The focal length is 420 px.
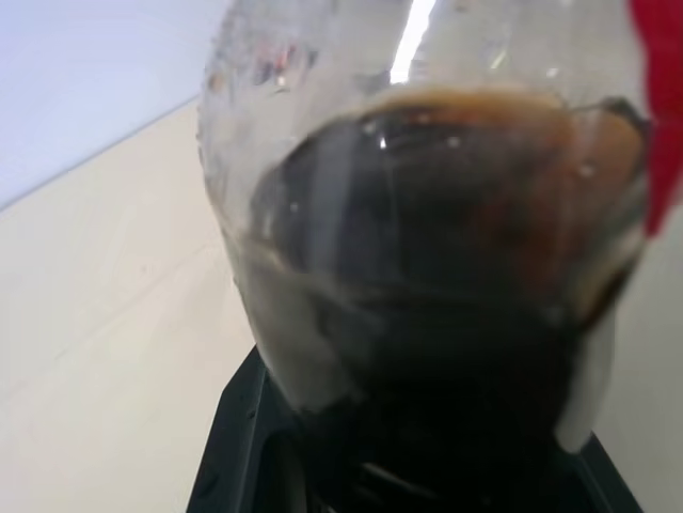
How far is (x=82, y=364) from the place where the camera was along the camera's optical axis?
20.4 cm

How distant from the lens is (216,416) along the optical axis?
0.067 m

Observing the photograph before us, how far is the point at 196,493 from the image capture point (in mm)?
56

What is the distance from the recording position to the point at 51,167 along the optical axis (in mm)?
488

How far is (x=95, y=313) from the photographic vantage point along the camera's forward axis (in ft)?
0.770

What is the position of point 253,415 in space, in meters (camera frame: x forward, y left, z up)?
(0.065, 0.014, -0.024)

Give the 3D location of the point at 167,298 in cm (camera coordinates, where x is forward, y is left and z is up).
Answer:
(22.4, 9.3, -2.1)

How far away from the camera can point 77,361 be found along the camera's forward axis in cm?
20.7

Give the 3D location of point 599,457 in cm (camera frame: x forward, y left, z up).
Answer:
(6.6, -4.1, -3.2)

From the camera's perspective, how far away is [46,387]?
7.86 inches

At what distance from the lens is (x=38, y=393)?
198 mm

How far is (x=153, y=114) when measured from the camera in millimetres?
522
